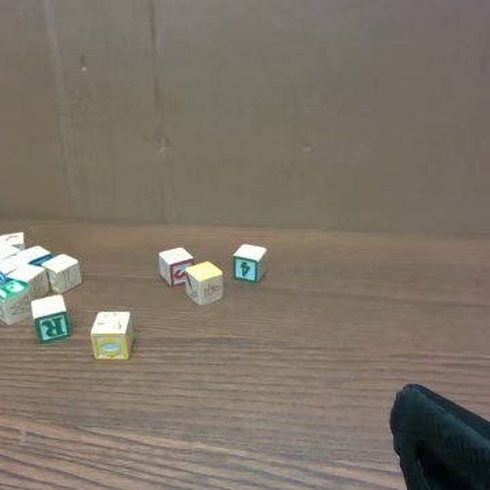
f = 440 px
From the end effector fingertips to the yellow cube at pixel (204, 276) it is 13.8 in.
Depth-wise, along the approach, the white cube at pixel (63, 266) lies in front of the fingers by 14.1 in.
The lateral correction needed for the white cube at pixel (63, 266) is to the left.
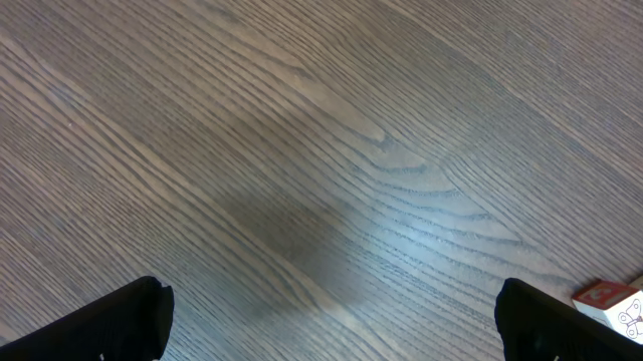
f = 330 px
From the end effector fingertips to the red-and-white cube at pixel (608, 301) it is 9.5 in.
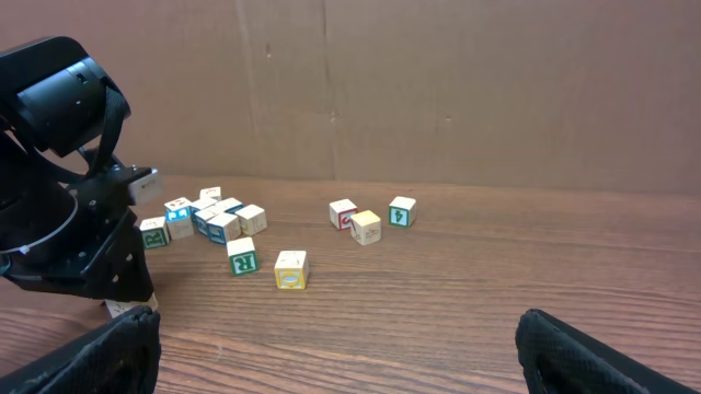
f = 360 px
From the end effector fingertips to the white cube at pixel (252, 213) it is 16.2 in.
